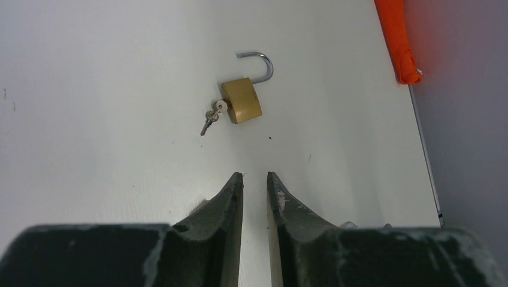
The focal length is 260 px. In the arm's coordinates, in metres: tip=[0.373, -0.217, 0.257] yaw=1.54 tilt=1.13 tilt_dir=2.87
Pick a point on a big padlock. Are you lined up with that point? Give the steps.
Big padlock: pixel (238, 92)
Where the gripper would land if lowered straight down: (176, 186)
Error right in the picture ≈ 0.084 m
Error up in the picture ≈ 0.149 m
Picture right, in the arm's axes = (cos(yaw), sin(yaw)) = (cos(1.54), sin(1.54)) = (0.031, 1.000)
Picture up, in the arm's axes = (-sin(yaw), cos(yaw)) = (-1.000, 0.031)
Move = error right * picture right + error up * picture up = 0.084 * (0.031, 1.000) + 0.149 * (-1.000, 0.031) = (-0.146, 0.089) m
New position = tip + move = (0.373, -0.217) + (-0.146, 0.089) = (0.227, -0.128) m
Distance to move = sqrt((-0.146)^2 + 0.089^2) = 0.171 m
Lined up (within 0.02 m)? 0.171 >= 0.02, so no
